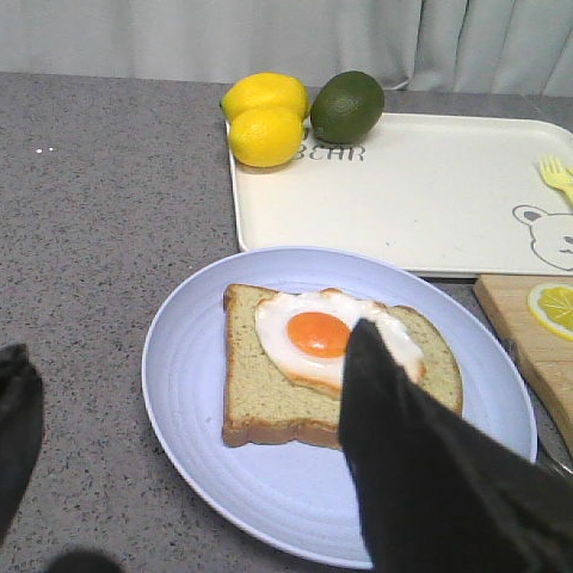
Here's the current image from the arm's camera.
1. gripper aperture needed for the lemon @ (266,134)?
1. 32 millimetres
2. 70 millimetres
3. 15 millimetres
2. 70 millimetres
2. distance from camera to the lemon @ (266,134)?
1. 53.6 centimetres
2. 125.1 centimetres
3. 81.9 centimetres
1. 53.6 centimetres
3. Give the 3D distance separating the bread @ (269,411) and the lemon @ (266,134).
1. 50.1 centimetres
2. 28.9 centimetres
2. 28.9 centimetres
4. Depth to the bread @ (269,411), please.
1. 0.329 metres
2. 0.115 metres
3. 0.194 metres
1. 0.329 metres
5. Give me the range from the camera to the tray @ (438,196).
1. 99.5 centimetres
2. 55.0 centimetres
2. 55.0 centimetres
